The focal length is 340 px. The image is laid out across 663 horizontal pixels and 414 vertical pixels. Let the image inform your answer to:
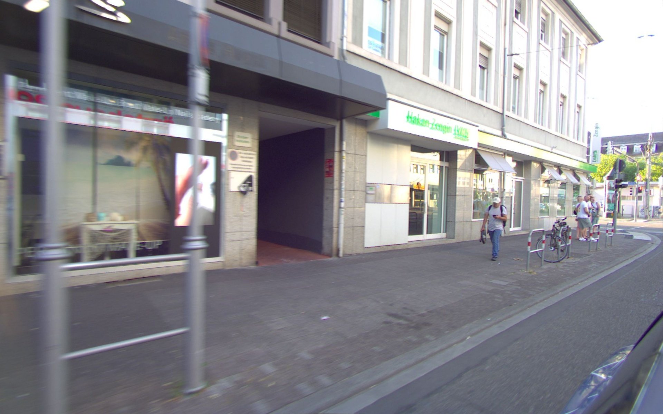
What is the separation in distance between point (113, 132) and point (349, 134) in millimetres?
4873

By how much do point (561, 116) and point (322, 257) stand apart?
17863mm

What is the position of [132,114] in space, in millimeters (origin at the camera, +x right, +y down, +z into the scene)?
(-3302, -1450, 5824)

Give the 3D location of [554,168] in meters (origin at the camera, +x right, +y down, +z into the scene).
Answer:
(10.77, -1.56, 16.24)

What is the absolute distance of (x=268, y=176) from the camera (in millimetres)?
10287

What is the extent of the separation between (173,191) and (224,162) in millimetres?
1042

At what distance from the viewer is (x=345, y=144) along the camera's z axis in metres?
8.24

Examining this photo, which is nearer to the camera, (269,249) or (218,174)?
(218,174)

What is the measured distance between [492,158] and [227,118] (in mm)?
9683

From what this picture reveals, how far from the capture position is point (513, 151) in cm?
1385

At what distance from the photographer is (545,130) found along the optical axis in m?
16.4

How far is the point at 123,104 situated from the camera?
5.56 m

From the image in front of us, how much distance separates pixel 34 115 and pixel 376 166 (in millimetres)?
6765

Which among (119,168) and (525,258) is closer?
(119,168)

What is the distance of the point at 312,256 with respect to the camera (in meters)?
7.90

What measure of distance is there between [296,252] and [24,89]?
19.3 feet

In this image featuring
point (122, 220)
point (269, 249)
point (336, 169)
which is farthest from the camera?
point (269, 249)

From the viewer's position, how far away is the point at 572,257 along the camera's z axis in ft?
29.7

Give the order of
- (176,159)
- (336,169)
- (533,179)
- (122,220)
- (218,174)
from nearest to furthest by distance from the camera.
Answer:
(122,220) < (176,159) < (218,174) < (336,169) < (533,179)

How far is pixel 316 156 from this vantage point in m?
8.55

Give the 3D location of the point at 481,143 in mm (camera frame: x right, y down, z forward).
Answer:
(5408, -2031, 12019)

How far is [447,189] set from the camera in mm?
11773

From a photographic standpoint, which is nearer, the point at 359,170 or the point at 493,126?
the point at 359,170
